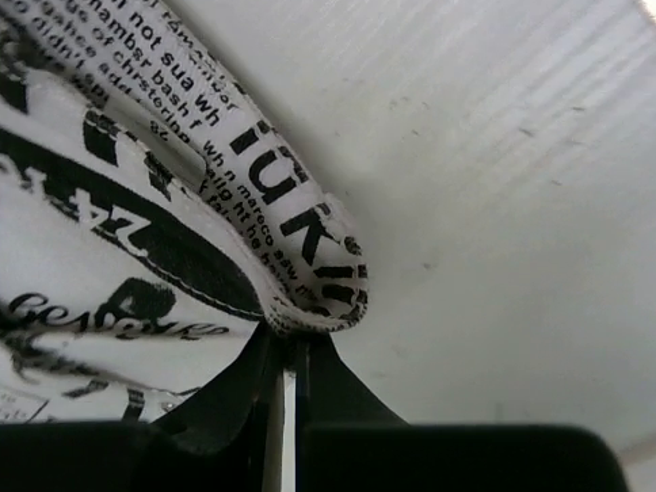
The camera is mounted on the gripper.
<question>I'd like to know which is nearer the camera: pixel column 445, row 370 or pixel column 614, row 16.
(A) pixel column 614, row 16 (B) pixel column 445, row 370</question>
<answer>(A) pixel column 614, row 16</answer>
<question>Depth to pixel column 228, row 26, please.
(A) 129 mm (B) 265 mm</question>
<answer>(A) 129 mm</answer>
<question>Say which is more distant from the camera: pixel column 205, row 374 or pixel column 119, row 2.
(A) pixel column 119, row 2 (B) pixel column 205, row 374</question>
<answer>(B) pixel column 205, row 374</answer>
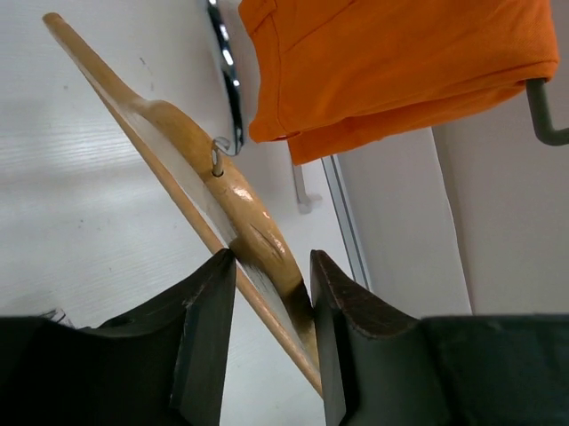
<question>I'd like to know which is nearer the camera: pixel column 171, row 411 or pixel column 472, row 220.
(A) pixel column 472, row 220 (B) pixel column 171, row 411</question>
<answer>(B) pixel column 171, row 411</answer>
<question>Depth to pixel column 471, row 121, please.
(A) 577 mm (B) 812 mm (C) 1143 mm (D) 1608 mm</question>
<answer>(A) 577 mm</answer>
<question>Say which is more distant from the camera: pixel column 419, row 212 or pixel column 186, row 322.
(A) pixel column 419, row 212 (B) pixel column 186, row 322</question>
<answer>(A) pixel column 419, row 212</answer>
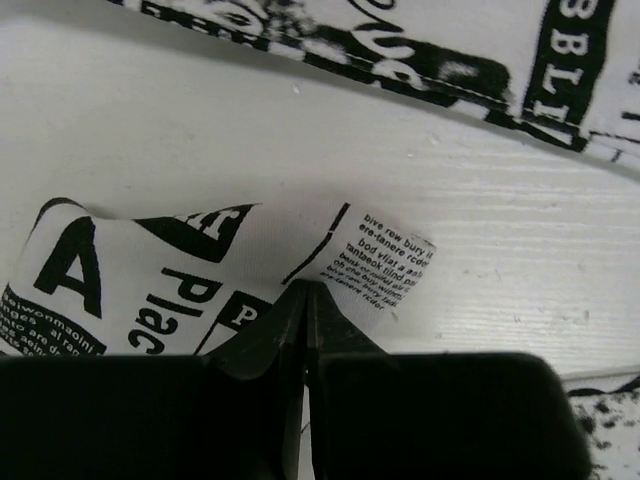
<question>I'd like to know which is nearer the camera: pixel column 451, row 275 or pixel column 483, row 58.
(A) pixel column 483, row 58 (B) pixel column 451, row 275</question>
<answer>(A) pixel column 483, row 58</answer>
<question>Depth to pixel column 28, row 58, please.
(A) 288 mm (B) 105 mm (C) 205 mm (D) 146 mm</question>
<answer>(D) 146 mm</answer>
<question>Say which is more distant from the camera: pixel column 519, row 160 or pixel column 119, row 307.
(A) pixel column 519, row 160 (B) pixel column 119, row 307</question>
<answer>(B) pixel column 119, row 307</answer>
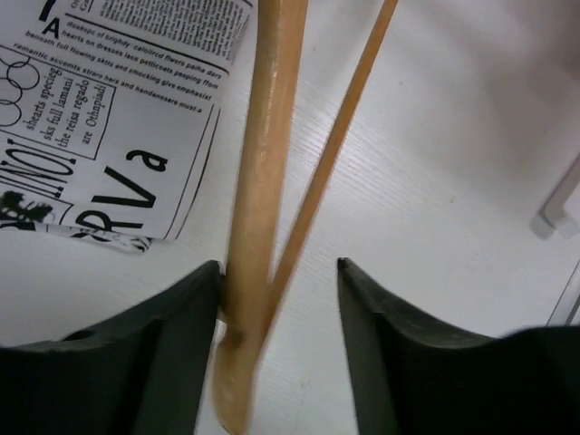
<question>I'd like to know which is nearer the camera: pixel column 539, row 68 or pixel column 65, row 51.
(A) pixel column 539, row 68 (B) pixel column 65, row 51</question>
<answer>(B) pixel column 65, row 51</answer>
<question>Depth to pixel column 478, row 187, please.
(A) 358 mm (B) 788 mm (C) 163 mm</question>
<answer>(A) 358 mm</answer>
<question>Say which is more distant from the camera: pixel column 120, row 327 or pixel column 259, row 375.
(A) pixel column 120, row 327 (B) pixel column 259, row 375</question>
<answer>(B) pixel column 259, row 375</answer>
